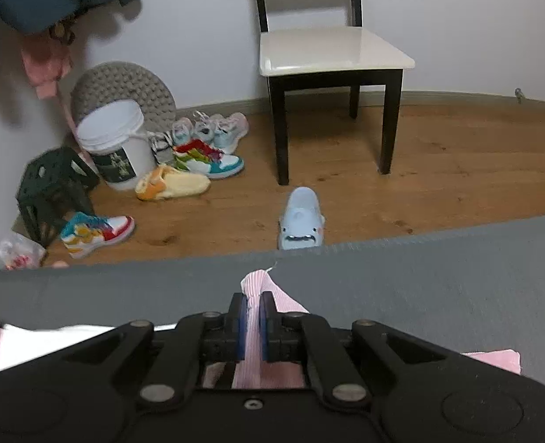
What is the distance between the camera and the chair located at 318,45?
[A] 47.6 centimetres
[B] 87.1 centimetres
B
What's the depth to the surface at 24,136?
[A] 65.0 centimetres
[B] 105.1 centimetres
B
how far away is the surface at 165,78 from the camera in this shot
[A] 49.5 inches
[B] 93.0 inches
A
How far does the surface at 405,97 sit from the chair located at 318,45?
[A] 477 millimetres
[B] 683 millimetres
B
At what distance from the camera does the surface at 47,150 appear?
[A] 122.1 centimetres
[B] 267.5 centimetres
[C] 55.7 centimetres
A
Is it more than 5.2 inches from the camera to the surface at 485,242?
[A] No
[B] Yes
B
